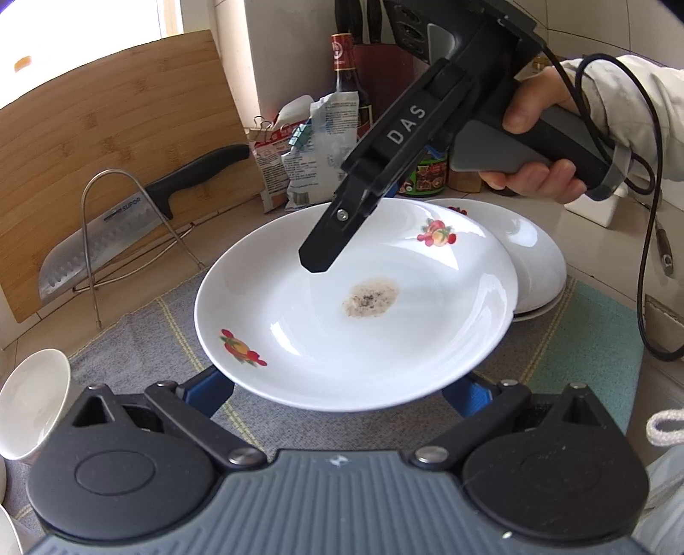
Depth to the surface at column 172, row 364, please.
9.1in
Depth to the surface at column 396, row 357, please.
5.9in
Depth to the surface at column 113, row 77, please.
9.1in
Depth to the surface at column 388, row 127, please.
4.2in
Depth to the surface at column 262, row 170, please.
15.6in
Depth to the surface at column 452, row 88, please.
4.2in
